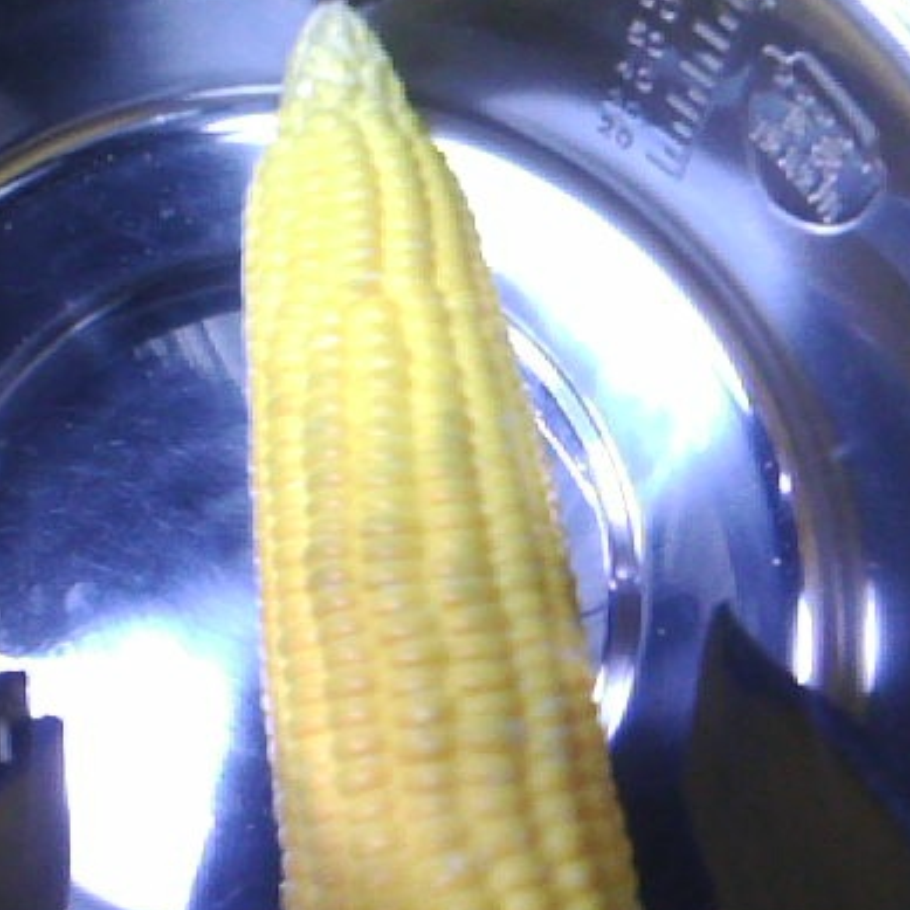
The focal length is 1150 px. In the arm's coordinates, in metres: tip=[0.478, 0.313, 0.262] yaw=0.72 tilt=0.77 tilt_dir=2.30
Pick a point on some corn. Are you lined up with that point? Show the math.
Corn: at (457, 852)
Spot straight below the gripper: (381, 782)
Error right in the image: about 0.009 m
Error up in the image: about -0.008 m
Image right, in the arm's axes = (cos(yaw), sin(yaw)) = (cos(0.72), sin(0.72)) = (0.752, 0.659)
Image up, in the arm's axes = (-sin(yaw), cos(yaw)) = (-0.659, 0.752)
Move = error right * image right + error up * image up = 0.009 * (0.752, 0.659) + (-0.008) * (-0.659, 0.752) = (0.012, 0.000) m
New position = tip + move = (0.478, 0.313) + (0.012, 0.000) = (0.490, 0.313) m
Length of the move = sqrt(0.012^2 + 0.000^2) = 0.012 m
Lined up (within 0.02 m)? 0.012 < 0.02, so yes
